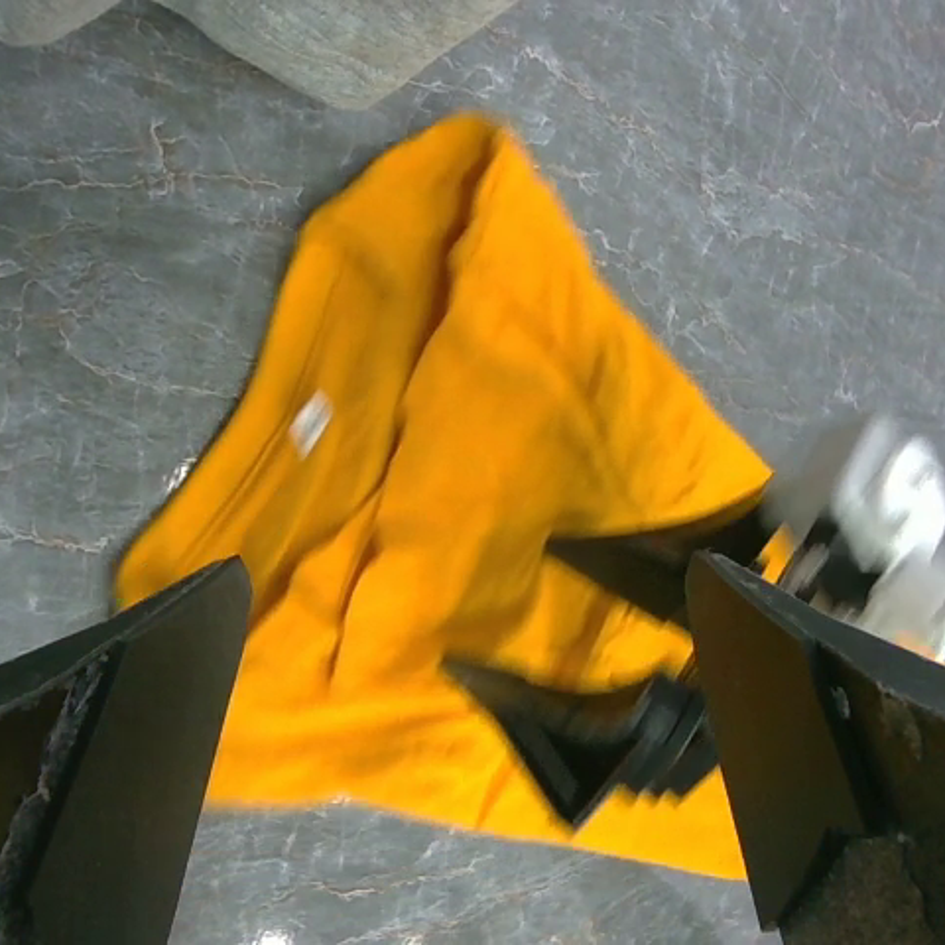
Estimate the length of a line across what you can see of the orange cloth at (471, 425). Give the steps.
True span ≈ 28.7 cm
Edges: (416, 815), (512, 138)
Apparent span = sqrt((512 - 416)^2 + (815 - 138)^2) = 684 px
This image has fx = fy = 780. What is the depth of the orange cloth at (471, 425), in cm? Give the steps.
Depth = focal length * true span / apparent span = 780 * 28.7 / 684 = 32.7 cm
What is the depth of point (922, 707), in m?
0.07
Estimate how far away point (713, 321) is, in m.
0.41
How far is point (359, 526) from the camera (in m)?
0.29
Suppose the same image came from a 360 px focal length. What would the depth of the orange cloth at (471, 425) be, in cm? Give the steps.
Depth = focal length * true span / apparent span = 360 * 28.7 / 684 = 15.1 cm
